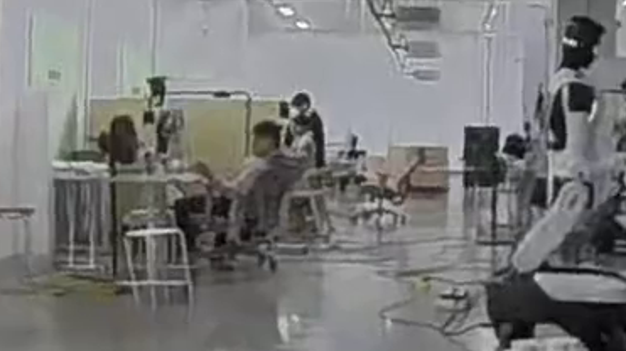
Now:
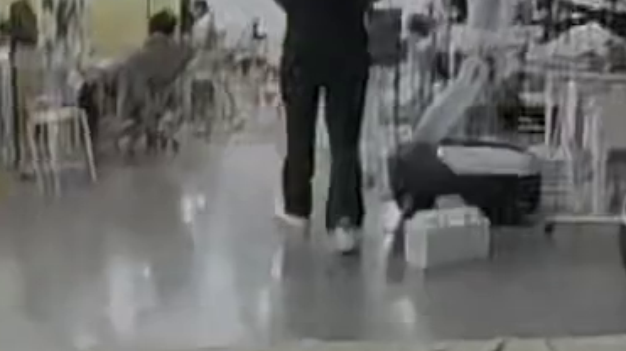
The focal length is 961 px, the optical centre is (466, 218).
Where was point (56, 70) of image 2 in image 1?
[155, 185]
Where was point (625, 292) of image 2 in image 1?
out of view
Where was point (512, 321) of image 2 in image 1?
out of view
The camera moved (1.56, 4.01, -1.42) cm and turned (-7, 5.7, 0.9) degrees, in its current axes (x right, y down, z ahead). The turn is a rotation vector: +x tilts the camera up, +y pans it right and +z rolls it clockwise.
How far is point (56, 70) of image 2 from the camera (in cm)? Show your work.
Match in image 1: (155, 185)
Lens distortion: too large to triangulate
Depth by eye ≈ 612.8 cm
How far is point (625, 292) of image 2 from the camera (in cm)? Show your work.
Match in image 1: out of view, so can't triangulate
Depth by eye ≈ 340.6 cm
